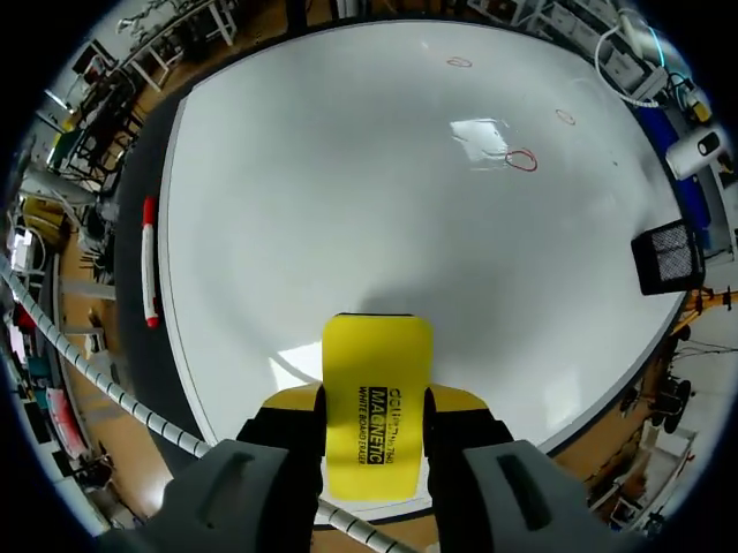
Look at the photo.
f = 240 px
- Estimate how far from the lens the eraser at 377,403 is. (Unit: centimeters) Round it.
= 9
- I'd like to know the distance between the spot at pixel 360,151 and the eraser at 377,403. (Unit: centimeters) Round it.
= 18
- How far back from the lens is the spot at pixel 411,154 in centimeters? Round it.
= 18
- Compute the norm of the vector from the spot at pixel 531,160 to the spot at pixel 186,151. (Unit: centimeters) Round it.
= 37
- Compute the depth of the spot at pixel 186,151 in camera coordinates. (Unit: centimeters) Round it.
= 19
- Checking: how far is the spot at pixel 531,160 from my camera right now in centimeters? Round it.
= 18
